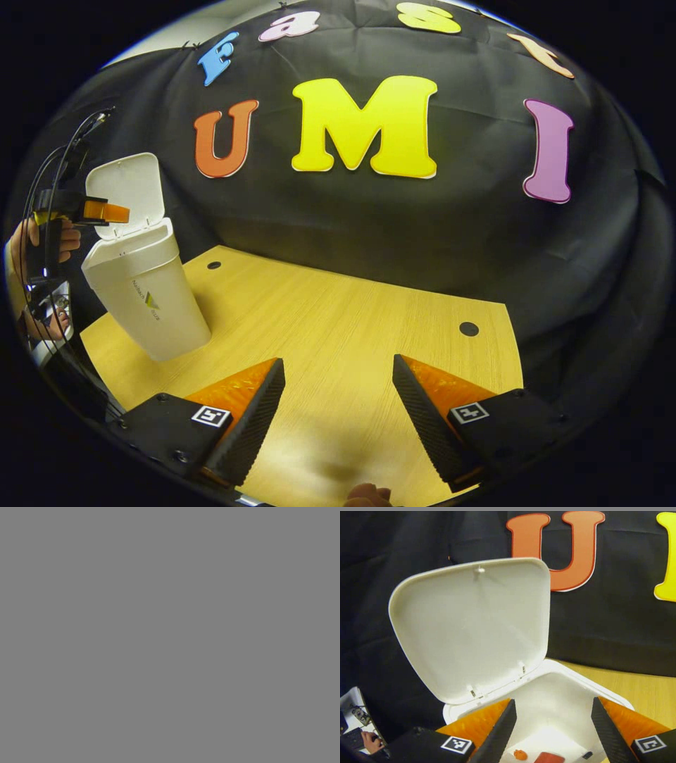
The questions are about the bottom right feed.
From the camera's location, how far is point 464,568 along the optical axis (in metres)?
0.16

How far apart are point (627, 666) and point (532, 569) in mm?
495

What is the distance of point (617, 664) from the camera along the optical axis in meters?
0.48

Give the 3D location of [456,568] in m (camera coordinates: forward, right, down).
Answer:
(0.156, -0.055, -0.074)

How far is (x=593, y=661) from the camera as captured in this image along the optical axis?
1.737 ft

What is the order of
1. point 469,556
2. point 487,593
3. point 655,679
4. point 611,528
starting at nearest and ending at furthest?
point 487,593 < point 611,528 < point 655,679 < point 469,556

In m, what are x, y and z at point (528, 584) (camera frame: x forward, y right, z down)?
(0.211, 0.024, -0.076)

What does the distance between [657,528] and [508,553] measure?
1.569ft

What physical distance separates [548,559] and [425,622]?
0.43 meters

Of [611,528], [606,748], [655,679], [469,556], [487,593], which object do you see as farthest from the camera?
[469,556]

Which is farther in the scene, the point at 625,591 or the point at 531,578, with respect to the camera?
the point at 625,591

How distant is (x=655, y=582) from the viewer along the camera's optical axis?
1.026 ft

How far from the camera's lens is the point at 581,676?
0.26 m

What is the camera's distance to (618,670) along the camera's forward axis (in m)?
0.51

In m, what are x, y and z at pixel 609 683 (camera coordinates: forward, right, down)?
(0.475, 0.316, 0.178)

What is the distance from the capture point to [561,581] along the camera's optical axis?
463mm

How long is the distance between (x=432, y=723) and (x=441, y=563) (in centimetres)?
80.6

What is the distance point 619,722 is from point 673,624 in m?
0.46

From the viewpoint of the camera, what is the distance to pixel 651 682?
1.431ft

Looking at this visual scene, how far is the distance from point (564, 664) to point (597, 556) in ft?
1.39

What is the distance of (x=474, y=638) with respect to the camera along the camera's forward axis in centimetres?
21.2

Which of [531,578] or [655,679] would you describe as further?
[655,679]
